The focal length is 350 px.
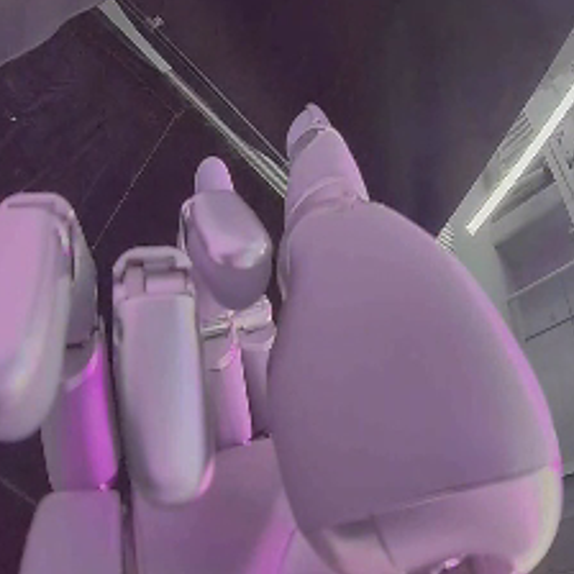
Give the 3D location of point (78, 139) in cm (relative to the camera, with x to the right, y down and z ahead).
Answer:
(-49.4, -26.0, 69.8)

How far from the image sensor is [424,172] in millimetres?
1113

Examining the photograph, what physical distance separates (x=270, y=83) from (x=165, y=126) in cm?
35.6

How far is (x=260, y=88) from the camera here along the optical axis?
1.018m

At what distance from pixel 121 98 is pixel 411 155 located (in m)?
0.904

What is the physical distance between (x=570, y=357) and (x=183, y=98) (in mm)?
2669

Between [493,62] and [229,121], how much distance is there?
0.861 metres

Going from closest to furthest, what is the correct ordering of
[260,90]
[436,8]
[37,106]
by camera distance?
[37,106], [436,8], [260,90]

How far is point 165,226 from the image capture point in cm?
83.5

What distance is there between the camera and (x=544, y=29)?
2.484 ft

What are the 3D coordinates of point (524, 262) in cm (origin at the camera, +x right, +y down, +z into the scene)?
(199.1, -11.4, 249.5)

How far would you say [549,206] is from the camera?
7.655ft

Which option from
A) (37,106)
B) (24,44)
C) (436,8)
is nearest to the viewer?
(24,44)

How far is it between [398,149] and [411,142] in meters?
0.048

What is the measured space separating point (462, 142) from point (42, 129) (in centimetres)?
122.2

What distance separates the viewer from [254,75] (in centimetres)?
99.6

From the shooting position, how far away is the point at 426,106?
0.978 metres

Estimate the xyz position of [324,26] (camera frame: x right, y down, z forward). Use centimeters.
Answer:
(10.1, -59.6, 87.1)

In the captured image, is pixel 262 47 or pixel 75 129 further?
pixel 262 47

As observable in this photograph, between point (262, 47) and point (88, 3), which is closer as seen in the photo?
point (88, 3)

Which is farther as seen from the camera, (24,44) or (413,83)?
(413,83)

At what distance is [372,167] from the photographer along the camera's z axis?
1126mm

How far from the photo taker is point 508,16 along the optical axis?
76.4 cm
